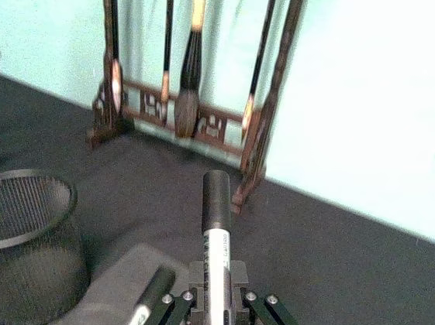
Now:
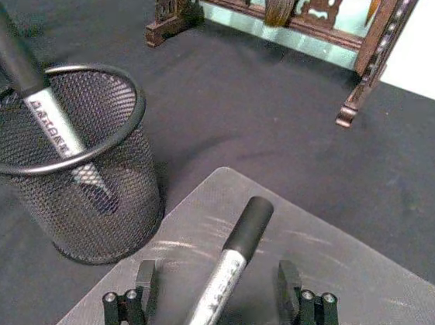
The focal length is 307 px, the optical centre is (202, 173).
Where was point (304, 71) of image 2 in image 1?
[209, 170]
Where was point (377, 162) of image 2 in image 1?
[256, 237]
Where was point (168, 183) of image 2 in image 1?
[95, 259]
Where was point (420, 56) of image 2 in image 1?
[285, 161]
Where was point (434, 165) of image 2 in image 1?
[295, 237]
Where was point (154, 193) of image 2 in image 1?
[82, 268]
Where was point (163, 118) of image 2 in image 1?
[94, 207]
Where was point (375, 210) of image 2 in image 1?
[252, 272]
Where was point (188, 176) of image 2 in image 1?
[112, 252]
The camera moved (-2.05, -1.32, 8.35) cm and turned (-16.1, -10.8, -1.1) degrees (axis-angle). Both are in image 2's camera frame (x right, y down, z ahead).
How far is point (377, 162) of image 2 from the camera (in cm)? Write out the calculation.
Match in image 1: (256, 237)
Lens distortion: small
Corrected for the turn = (256, 237) rotated by (16.1, 10.8, 1.1) degrees = (317, 152)
Disparity in x = 317 − 377 = -60 px
Pixels from centre = 317 − 202 = 115 px
Depth = (focal length × move right − pixels from centre × move ahead) ÷ disparity = (307 × (-2.05) − 115 × 8.35) ÷ (-60) = (-629.35 − 960.25) ÷ (-60) = -1589.6 ÷ (-60) = 26.5 cm
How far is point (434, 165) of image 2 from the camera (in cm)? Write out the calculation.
Match in image 1: (295, 237)
Lens distortion: small
Corrected for the turn = (295, 237) rotated by (16.1, 10.8, 1.1) degrees = (360, 154)
Disparity in x = 360 − 434 = -74 px
Pixels from centre = 360 − 202 = 158 px
Depth = (focal length × move right − pixels from centre × move ahead) ÷ disparity = (307 × (-2.05) − 158 × 8.35) ÷ (-74) = (-629.35 − 1319.3) ÷ (-74) = -1948.65 ÷ (-74) = 26.3 cm
